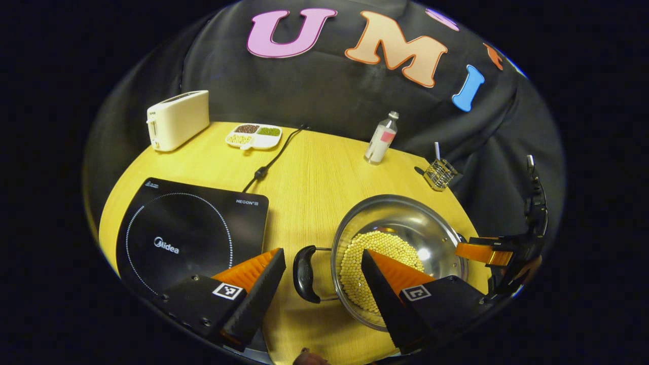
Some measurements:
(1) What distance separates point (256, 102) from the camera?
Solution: 485 mm
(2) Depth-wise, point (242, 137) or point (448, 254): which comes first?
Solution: point (448, 254)
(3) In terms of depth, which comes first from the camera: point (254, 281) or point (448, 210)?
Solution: point (254, 281)
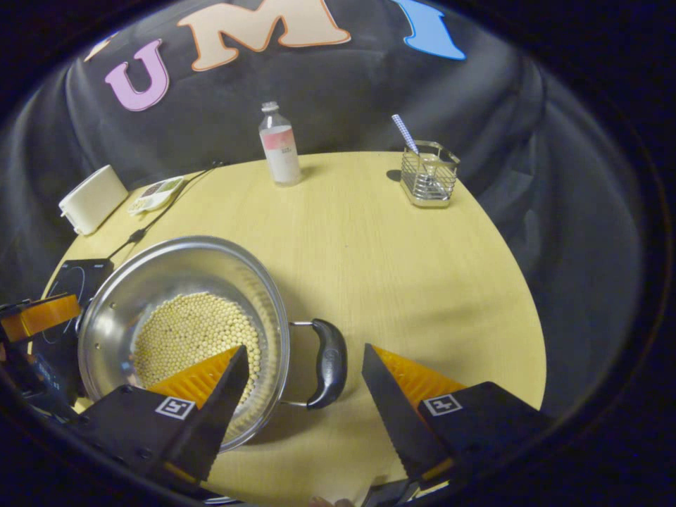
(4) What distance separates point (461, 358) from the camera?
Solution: 197 mm
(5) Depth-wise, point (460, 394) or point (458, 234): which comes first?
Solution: point (460, 394)
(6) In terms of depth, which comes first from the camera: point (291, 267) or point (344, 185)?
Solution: point (291, 267)
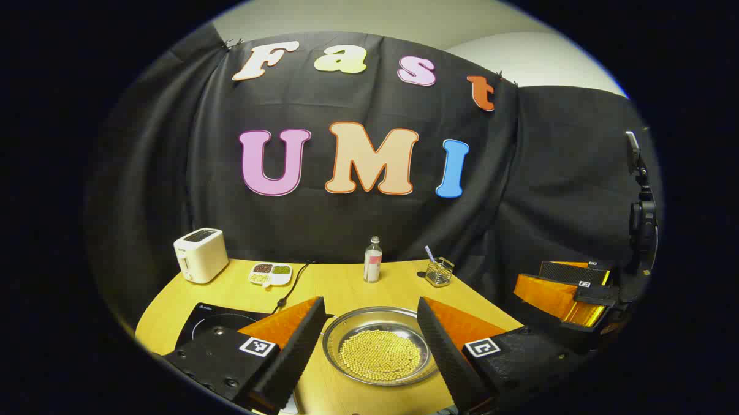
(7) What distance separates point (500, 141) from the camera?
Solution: 758 mm
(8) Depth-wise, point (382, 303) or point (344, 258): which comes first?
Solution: point (382, 303)
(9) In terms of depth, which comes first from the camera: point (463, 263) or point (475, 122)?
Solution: point (475, 122)
